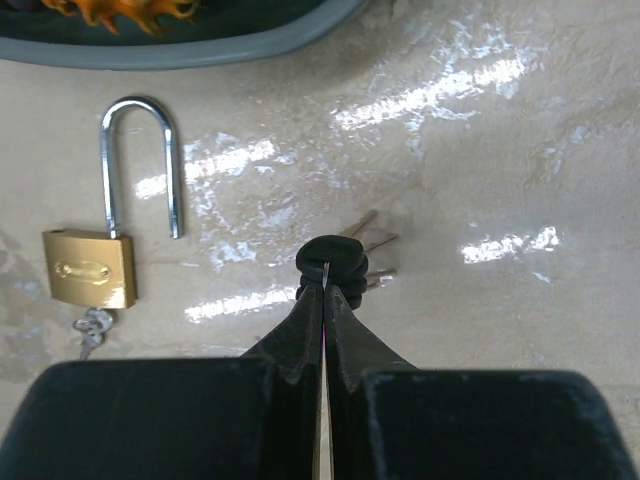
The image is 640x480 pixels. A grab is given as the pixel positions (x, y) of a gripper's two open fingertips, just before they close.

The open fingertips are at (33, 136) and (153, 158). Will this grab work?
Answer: No

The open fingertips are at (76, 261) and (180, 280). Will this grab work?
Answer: No

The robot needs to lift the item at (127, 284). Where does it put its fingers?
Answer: [[38, 238], [153, 253]]

